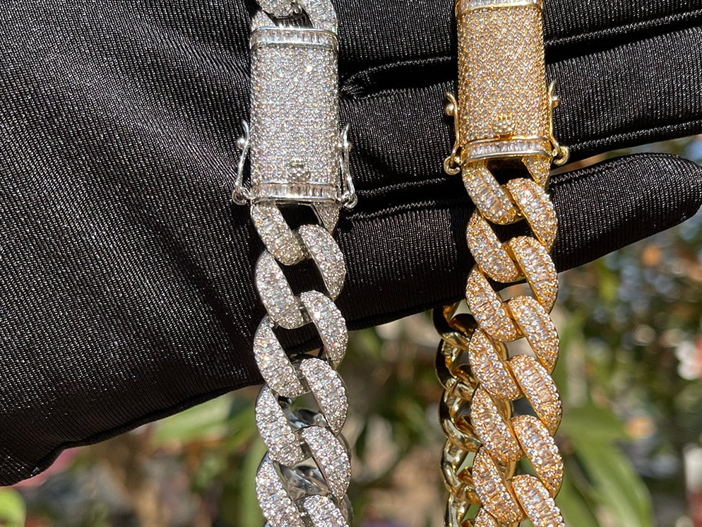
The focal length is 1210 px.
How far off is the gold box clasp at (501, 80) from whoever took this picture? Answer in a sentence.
The depth of the gold box clasp at (501, 80) is 26.3 centimetres.
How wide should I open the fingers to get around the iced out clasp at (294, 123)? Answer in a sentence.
Measured across, the iced out clasp at (294, 123) comes to 2.0 centimetres.
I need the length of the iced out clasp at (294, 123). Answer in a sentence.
In the real world, the longest dimension of the iced out clasp at (294, 123) is about 3.8 centimetres.
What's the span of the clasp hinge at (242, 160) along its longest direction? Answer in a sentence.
In the real world, the longest dimension of the clasp hinge at (242, 160) is about 1.8 centimetres.
